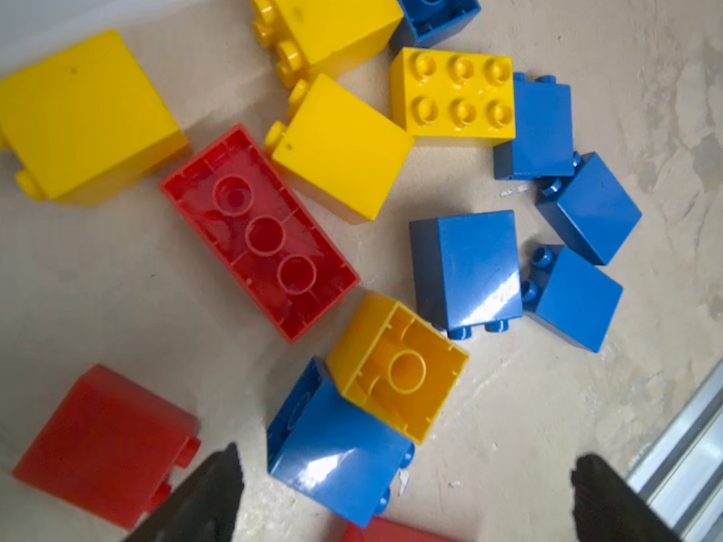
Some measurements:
I want to know how far pixel column 555, row 304 is from pixel column 159, row 402. Give it in inches. Roughly is fine. About 6 inches.
I want to know how far pixel column 429, row 300 is from pixel column 15, row 198. Give it in inches. Roughly is fine. About 6 inches.
I want to know how far pixel column 614, row 210 is from pixel column 33, row 269. Give it in inches. Roughly is fine. About 9 inches.
From the viewpoint of this shot, is pixel column 15, row 198 under 12 inches away? True or false? True.
